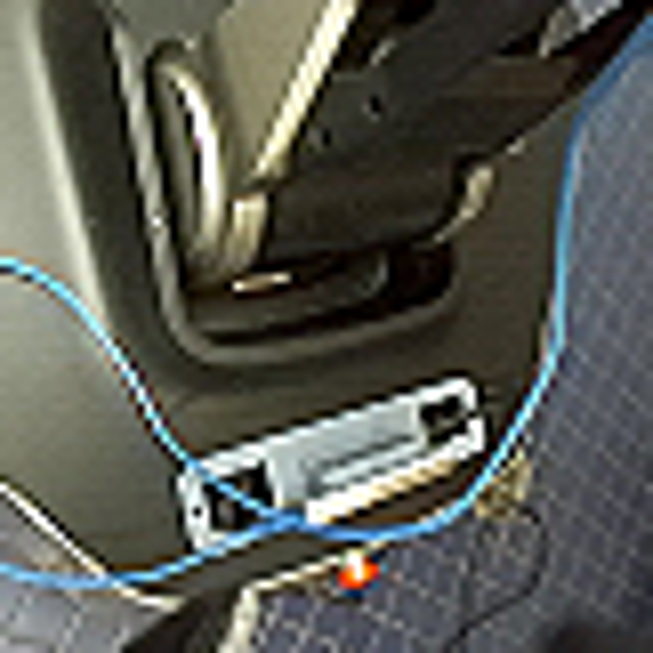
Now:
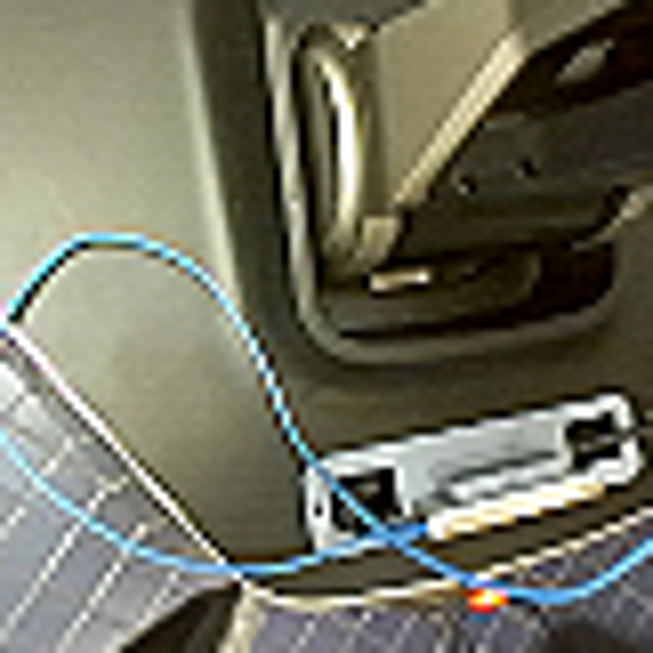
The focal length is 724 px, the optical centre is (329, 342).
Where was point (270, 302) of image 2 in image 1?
[134, 312]
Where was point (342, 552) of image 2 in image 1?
[221, 549]
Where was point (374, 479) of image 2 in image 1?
[246, 477]
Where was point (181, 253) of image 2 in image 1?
[37, 270]
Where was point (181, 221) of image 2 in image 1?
[36, 236]
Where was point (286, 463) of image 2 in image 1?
[162, 469]
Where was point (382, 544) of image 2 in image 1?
[261, 536]
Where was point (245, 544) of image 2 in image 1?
[126, 553]
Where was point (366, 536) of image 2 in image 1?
[244, 531]
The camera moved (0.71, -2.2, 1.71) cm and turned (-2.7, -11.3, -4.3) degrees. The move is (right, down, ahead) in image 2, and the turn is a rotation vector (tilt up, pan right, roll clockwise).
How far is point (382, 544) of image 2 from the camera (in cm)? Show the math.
Same point in image 1: (261, 536)
Lens distortion: small
Corrected for the turn = (261, 536) rotated by (2.7, 11.3, 4.3) degrees = (391, 499)
Parallax in y = 499 − 544 = -45 px
Pixels from centre = 499 − 342 = 157 px
Depth = (focal length × move down − pixels from centre × move ahead) / parallax = (724 × (-2.2) − 157 × 1.71) / (-45) = (-1592.8 − 268.47) / (-45) = -1861.27 / (-45) = 41.4 cm
